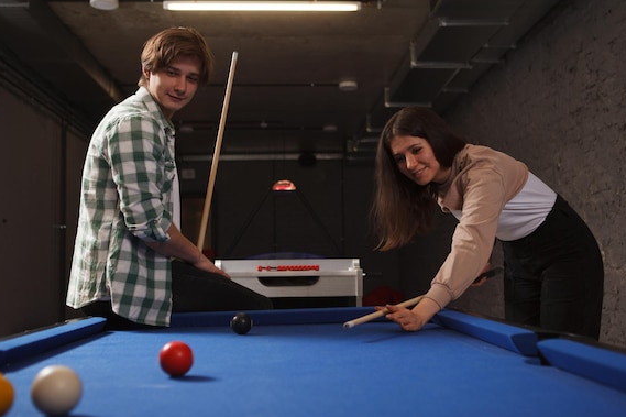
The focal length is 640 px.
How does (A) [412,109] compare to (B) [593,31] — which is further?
(B) [593,31]

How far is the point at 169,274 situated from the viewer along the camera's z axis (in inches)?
90.8

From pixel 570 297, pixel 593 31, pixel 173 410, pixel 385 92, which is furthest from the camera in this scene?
pixel 385 92

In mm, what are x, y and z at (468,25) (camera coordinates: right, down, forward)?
(1059, -1246, 4402)

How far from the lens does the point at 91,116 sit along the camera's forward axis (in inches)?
297

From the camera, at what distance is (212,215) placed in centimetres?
1067

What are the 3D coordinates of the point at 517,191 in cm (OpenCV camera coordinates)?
(68, -5, 214)

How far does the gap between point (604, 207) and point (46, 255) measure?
5.09 m

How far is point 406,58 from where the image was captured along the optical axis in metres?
5.64

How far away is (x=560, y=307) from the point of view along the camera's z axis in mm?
2147

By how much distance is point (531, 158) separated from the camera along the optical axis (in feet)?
16.8

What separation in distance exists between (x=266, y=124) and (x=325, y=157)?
2.26 metres

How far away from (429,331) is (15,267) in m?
4.63

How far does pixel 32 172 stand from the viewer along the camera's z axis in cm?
600

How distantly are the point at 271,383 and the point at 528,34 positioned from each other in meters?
4.64

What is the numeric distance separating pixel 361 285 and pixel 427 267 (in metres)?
3.62

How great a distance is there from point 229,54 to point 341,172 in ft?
17.2

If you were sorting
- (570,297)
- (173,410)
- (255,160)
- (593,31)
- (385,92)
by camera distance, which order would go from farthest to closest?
1. (255,160)
2. (385,92)
3. (593,31)
4. (570,297)
5. (173,410)

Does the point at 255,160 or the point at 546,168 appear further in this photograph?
the point at 255,160

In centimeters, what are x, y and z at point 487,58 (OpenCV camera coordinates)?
(153, -131, 565)

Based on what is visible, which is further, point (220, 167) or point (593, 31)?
point (220, 167)

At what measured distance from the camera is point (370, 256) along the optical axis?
35.6ft

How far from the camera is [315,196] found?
10.8 m
